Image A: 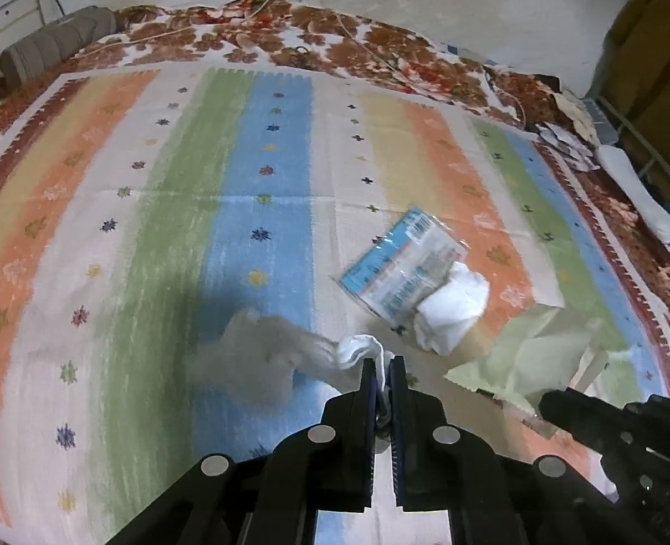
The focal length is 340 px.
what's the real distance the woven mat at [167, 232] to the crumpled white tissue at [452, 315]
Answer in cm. 33.7 cm
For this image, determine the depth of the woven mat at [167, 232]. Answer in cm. 35.6 cm
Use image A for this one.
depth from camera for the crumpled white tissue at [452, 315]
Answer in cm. 35.9 cm
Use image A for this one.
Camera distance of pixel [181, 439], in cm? 23.9 cm
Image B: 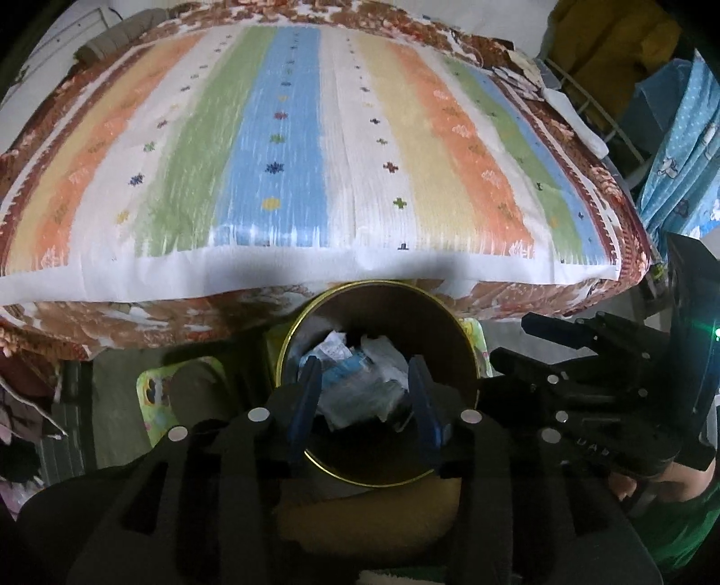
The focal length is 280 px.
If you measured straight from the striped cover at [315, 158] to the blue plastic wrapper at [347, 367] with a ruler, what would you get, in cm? 30.1 cm
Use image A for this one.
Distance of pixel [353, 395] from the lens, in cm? 9.9 cm
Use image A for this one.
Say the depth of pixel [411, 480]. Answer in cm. 6.4 cm
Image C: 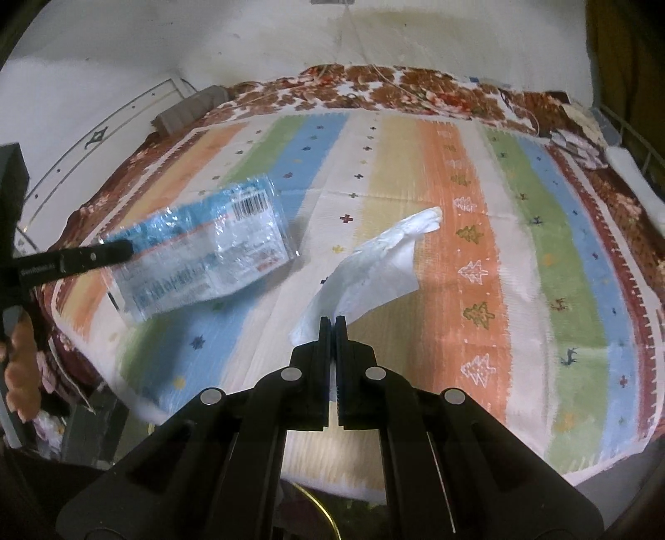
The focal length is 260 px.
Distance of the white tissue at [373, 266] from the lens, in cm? 13.1 cm
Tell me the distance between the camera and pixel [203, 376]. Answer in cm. 25.6 cm
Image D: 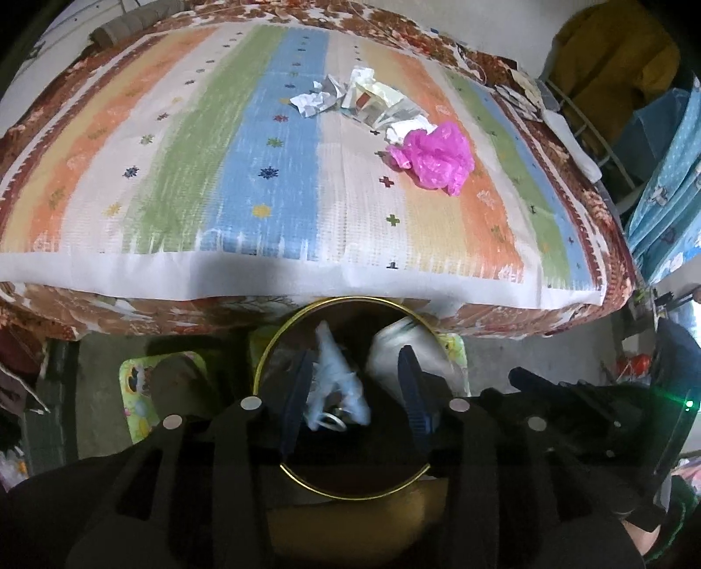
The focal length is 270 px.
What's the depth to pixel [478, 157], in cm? 44.5 cm
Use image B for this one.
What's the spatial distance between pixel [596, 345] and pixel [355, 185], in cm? 28.5 cm
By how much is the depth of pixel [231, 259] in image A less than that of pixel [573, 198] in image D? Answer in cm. 19.7 cm
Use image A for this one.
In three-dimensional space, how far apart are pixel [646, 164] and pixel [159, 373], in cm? 140.3 cm
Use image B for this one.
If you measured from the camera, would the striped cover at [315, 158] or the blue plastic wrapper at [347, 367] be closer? the striped cover
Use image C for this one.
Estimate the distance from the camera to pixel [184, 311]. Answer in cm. 32.0 cm
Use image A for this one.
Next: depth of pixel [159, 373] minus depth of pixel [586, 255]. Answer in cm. -26.5 cm
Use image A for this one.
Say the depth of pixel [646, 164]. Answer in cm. 76.5 cm
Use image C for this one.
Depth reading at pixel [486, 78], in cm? 69.1 cm
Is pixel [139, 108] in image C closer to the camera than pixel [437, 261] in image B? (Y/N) N
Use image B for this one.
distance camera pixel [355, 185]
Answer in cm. 30.1 cm
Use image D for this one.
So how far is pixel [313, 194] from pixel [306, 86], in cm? 27.6 cm
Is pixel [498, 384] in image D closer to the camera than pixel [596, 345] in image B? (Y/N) N
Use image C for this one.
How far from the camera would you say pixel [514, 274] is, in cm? 28.9 cm
